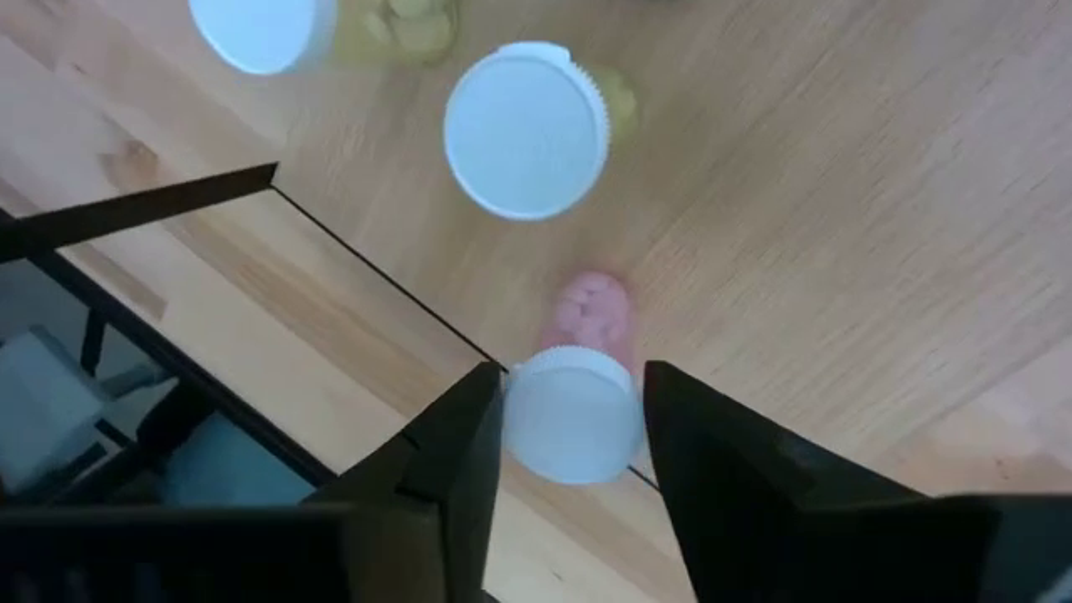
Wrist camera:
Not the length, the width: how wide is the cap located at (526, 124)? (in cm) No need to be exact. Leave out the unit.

3

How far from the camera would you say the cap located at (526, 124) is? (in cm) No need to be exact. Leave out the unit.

9

